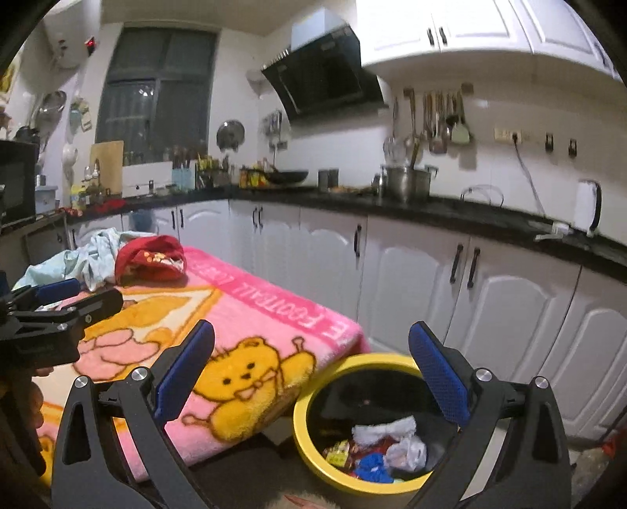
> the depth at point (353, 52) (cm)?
97.8 centimeters.
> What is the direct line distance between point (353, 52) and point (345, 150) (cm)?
69.8 centimeters.
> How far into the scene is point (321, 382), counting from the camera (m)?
0.349 meters.
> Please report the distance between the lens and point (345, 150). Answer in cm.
152.9 centimeters.
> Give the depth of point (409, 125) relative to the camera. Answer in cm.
115.5 centimeters.
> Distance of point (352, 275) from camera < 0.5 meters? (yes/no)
No.
